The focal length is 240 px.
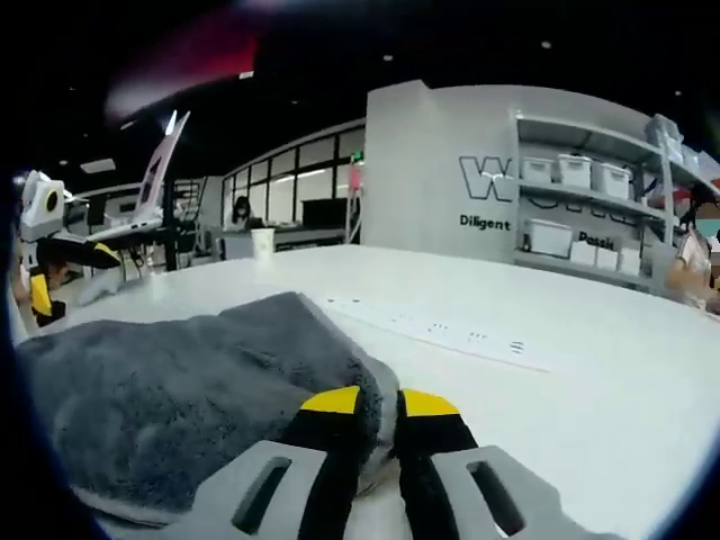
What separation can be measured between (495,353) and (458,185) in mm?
2463

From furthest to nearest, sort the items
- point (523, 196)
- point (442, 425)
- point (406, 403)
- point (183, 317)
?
point (523, 196), point (183, 317), point (406, 403), point (442, 425)

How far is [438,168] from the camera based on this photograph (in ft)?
7.619

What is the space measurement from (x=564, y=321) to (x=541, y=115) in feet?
8.669

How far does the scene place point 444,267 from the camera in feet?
1.978

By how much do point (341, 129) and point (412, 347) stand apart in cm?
401.0

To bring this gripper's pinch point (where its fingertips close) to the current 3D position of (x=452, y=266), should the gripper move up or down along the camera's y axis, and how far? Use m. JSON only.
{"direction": "up", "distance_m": 0.096}

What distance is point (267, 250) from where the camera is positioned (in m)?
0.633

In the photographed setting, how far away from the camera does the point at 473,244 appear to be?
2.313 metres

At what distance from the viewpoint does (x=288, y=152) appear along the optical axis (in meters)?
4.144

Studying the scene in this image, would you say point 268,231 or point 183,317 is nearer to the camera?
point 183,317

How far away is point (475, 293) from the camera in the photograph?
0.385 metres

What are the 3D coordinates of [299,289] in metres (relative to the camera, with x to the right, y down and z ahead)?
(-0.118, 0.014, 0.371)

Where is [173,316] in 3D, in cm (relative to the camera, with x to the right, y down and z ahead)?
(-25.7, 4.6, 22.5)

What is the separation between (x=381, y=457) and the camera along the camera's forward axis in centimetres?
7.6

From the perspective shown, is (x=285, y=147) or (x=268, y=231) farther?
(x=285, y=147)

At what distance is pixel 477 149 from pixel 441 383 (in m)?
2.606

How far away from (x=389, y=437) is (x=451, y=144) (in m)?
2.731

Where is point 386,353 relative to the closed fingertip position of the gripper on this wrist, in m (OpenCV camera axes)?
(0.000, 0.007, 0.069)

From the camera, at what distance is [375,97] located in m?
2.323

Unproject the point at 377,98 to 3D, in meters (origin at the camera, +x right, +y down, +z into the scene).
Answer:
(0.048, -2.254, 2.318)

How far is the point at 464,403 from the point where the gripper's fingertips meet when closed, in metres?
0.055

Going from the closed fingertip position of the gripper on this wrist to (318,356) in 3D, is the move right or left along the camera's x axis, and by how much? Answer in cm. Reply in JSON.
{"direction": "left", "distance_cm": 4.5}

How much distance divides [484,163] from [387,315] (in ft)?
8.020

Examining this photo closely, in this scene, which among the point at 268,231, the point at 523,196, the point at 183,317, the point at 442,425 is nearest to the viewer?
the point at 442,425

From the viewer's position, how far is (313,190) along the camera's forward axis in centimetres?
397.0

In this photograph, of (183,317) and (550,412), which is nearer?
(550,412)
